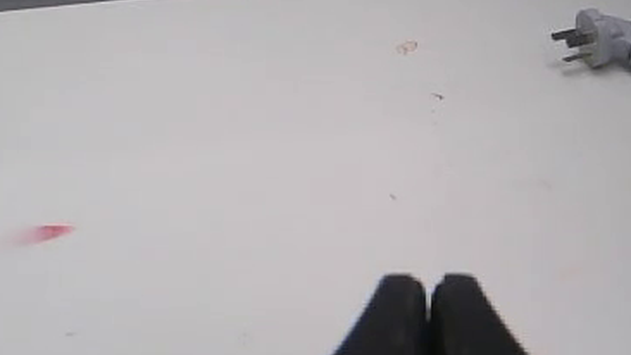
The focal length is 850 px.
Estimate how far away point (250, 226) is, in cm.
42.0
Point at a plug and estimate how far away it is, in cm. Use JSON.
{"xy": [602, 38], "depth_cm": 51.4}
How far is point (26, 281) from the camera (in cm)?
39.9
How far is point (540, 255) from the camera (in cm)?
38.9
